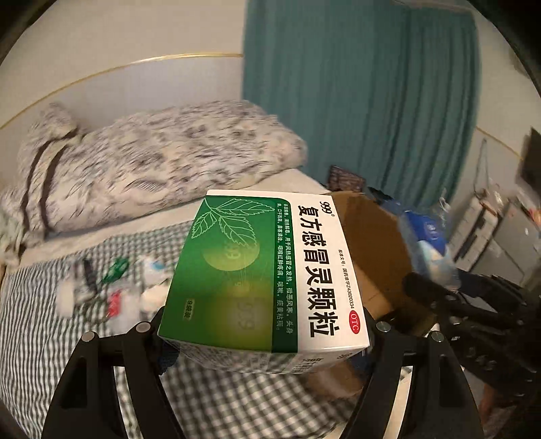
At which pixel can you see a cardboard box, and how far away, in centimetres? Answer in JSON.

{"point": [372, 243], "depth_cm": 36.1}

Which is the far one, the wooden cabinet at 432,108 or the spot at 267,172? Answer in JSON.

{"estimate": null}

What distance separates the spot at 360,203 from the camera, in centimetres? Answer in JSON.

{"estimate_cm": 36.3}

